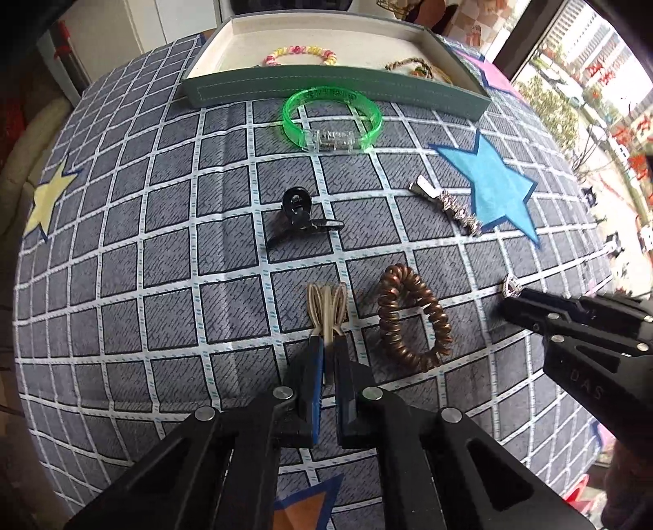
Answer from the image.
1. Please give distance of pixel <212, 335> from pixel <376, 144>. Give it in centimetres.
18.9 centimetres or so.
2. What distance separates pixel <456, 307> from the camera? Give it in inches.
That's 6.3 inches.
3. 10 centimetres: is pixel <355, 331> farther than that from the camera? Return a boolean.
True
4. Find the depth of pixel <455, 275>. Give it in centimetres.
Around 16.5 centimetres.
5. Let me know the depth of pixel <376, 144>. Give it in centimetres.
It's 18.6 centimetres away.
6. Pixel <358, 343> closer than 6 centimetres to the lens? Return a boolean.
False
